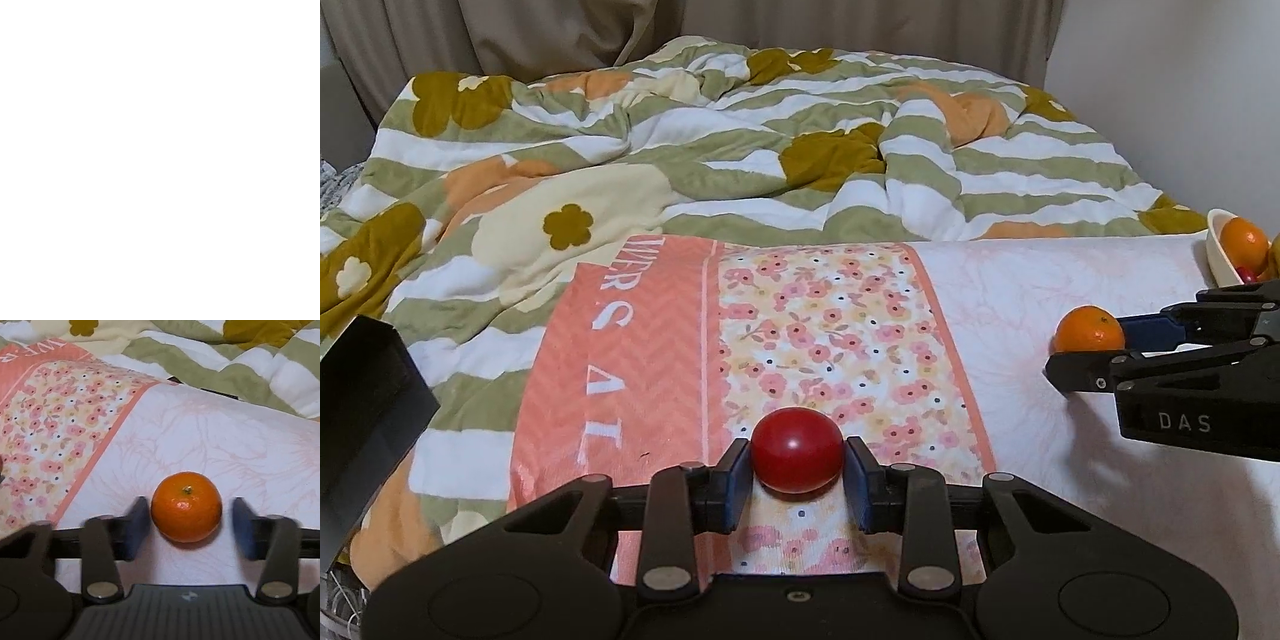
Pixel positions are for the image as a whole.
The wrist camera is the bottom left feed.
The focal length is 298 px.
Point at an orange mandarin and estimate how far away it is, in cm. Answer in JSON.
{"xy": [186, 507], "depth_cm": 14.1}
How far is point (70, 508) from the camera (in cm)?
16.7
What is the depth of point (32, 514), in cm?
16.3
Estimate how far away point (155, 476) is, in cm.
18.2
